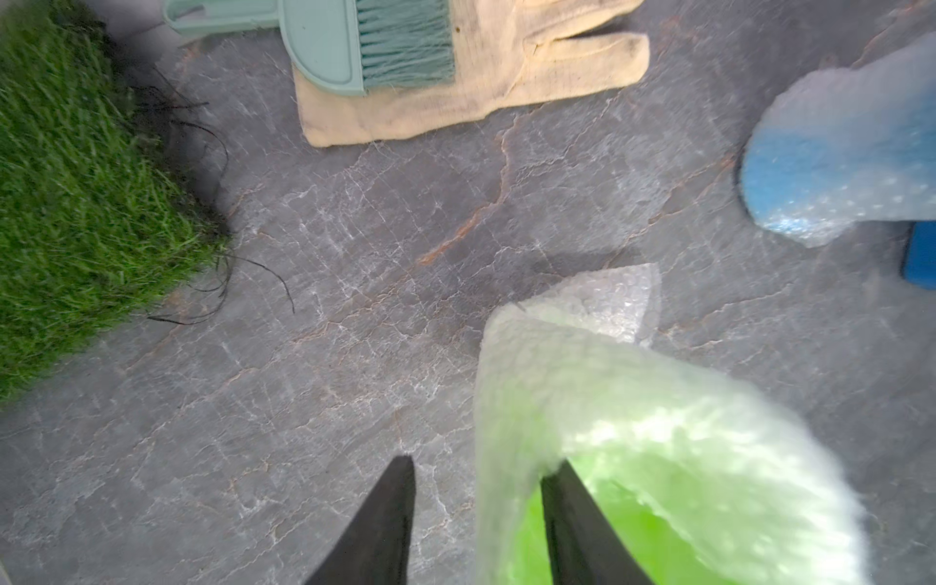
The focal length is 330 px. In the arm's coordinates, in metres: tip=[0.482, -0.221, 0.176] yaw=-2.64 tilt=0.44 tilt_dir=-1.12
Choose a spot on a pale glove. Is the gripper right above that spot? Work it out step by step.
Pale glove: at (521, 64)
Where the gripper would land: (466, 352)
Offset right in the image ≈ 0.039 m
Offset up in the image ≈ 0.190 m
Image right, in the arm's axes = (cos(yaw), sin(yaw)) = (cos(-2.64), sin(-2.64)) = (-0.877, -0.481)
Image up, in the arm's axes = (-sin(yaw), cos(yaw)) = (0.481, -0.877)
Move = offset right · image right + offset up · image up = 0.039 · (-0.877, -0.481) + 0.190 · (0.481, -0.877) = (0.057, -0.185) m
New position = tip + move = (0.482, -0.221) + (0.057, -0.185) = (0.539, -0.406) m
Distance to move = √(0.057² + (-0.185)²) = 0.194 m
Lined up (within 0.02 m)? 0.194 ≥ 0.02, so no
